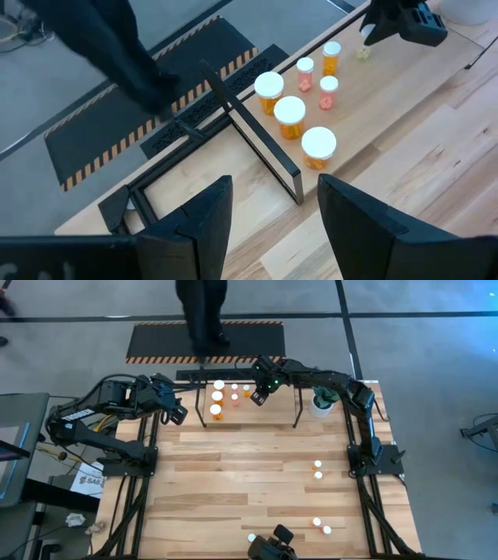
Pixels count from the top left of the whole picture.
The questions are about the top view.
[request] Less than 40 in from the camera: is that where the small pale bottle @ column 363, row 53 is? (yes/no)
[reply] yes
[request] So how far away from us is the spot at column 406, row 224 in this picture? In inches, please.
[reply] 2.5 in
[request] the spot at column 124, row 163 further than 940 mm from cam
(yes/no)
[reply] yes
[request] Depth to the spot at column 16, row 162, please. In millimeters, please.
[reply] 1652 mm
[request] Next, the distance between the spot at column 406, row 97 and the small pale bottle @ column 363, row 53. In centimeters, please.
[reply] 10.8 cm
